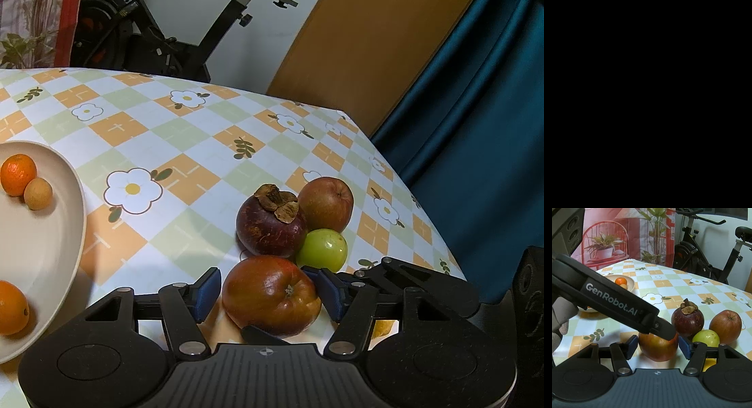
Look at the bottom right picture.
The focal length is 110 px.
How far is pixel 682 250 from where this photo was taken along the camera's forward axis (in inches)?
43.44

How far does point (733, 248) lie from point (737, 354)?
941mm

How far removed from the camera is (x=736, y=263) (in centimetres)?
85.6

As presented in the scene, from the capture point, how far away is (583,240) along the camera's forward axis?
2.164 feet

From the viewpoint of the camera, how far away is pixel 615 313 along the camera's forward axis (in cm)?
6.7

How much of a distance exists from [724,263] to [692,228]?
1.659ft

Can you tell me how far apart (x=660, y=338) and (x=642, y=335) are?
22 mm

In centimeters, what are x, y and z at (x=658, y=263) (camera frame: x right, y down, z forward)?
(6.1, -45.1, 111.4)

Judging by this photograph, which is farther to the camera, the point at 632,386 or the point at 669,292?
the point at 669,292

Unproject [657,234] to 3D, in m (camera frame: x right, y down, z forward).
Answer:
(0.041, -0.696, 0.928)

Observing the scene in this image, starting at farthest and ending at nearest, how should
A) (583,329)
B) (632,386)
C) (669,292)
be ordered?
(669,292) → (583,329) → (632,386)

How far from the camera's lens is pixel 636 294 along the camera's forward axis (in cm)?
31.9

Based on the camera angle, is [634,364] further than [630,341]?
Yes

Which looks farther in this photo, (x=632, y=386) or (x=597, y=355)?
(x=597, y=355)

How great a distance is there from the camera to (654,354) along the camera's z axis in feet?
0.40

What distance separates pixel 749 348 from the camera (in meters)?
0.16

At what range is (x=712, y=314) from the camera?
24.5 centimetres

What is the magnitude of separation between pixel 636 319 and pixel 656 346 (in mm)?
57

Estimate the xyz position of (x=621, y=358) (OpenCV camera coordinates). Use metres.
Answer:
(-0.021, 0.033, 0.069)

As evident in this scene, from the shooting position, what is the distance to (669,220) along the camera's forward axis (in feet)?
2.88

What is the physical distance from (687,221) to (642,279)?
4.600 ft

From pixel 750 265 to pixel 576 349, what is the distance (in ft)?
4.25

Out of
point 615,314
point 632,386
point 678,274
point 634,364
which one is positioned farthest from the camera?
point 678,274
